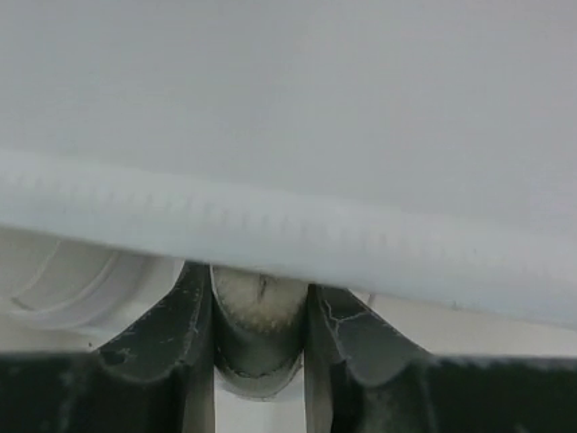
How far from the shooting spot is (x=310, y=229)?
0.103 meters

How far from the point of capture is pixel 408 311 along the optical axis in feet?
0.845

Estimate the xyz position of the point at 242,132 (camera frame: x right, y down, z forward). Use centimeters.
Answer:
(-1.0, -1.8, 11.3)

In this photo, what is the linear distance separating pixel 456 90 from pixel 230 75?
5.1cm

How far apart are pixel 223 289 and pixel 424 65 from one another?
68mm

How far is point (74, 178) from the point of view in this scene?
0.354 ft

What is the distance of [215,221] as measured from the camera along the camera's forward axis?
0.104 m

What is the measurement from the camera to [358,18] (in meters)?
0.125

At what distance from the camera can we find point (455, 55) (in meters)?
0.121

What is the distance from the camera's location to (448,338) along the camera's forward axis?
254 mm

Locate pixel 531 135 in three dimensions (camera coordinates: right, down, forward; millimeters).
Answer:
(52, -18, 113)

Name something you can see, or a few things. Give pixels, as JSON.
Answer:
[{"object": "white shoe", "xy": [260, 334]}]

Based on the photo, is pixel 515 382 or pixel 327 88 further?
pixel 327 88

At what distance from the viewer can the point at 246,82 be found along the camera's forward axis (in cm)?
11.8

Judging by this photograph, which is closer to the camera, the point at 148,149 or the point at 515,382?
the point at 515,382

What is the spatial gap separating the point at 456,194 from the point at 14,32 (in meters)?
0.110

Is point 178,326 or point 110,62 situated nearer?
point 178,326
